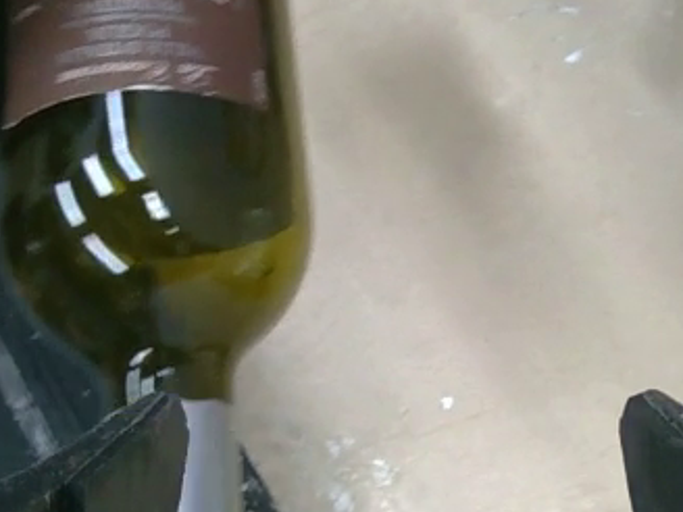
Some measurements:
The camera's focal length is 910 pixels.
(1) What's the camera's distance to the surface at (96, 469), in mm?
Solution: 109 mm.
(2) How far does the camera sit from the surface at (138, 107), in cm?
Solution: 19.8 cm.
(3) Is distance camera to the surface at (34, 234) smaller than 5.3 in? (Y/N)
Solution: N.
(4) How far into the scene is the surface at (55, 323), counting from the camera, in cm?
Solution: 20.7 cm.
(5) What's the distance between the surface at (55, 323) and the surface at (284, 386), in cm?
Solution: 23.5 cm.
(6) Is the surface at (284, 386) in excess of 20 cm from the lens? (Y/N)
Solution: Y.
